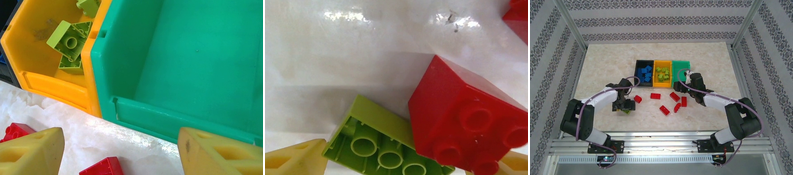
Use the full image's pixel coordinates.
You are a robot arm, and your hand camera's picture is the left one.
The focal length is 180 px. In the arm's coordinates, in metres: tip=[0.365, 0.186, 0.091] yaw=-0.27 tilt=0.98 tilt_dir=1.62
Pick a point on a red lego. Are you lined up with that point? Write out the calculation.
Red lego: pixel (104, 167)
Spot straight below the gripper: (157, 144)
Error right in the image ≈ -0.042 m
Error up in the image ≈ -0.019 m
Image right, in the arm's axes = (cos(yaw), sin(yaw)) = (cos(-0.27), sin(-0.27)) = (0.964, -0.267)
Image up, in the arm's axes = (-sin(yaw), cos(yaw)) = (0.267, 0.964)
Move = error right * image right + error up * image up = -0.042 * (0.964, -0.267) + (-0.019) * (0.267, 0.964) = (-0.046, -0.007) m
New position = tip + move = (0.365, 0.186) + (-0.046, -0.007) = (0.319, 0.179) m
Distance to move = sqrt((-0.046)^2 + (-0.007)^2) = 0.047 m
Lined up (within 0.02 m)? 0.047 >= 0.02, so no
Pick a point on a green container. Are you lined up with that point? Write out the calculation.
Green container: pixel (200, 50)
Spot straight below the gripper: (157, 144)
Error right in the image ≈ 0.053 m
Error up in the image ≈ 0.083 m
Image right, in the arm's axes = (cos(yaw), sin(yaw)) = (cos(-0.27), sin(-0.27)) = (0.964, -0.267)
Image up, in the arm's axes = (-sin(yaw), cos(yaw)) = (0.267, 0.964)
Move = error right * image right + error up * image up = 0.053 * (0.964, -0.267) + 0.083 * (0.267, 0.964) = (0.073, 0.066) m
New position = tip + move = (0.365, 0.186) + (0.073, 0.066) = (0.438, 0.252) m
Distance to move = sqrt(0.073^2 + 0.066^2) = 0.098 m
Lined up (within 0.02 m)? 0.098 >= 0.02, so no
